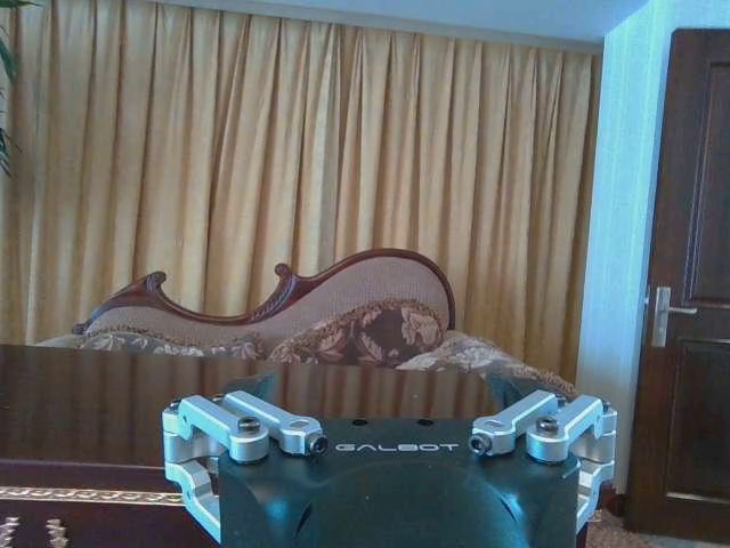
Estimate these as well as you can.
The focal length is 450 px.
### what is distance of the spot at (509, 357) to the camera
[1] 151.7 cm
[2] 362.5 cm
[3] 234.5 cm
1

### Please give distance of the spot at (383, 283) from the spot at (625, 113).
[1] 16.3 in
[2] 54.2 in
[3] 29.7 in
2

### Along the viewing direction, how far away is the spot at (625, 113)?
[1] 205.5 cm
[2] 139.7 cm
1

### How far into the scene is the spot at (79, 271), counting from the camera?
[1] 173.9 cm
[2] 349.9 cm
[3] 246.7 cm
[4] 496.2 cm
3

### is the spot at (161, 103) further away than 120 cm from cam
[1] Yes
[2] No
1

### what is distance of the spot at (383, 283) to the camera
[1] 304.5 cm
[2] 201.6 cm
2

